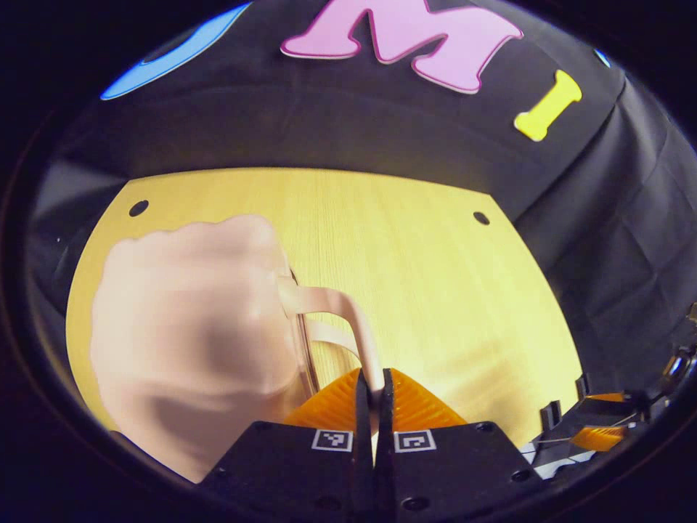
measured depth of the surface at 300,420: 7.7 centimetres
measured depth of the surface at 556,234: 53.2 centimetres
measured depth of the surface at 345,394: 10.1 centimetres
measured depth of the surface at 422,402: 9.2 centimetres
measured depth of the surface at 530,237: 60.3 centimetres
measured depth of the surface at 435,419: 7.4 centimetres
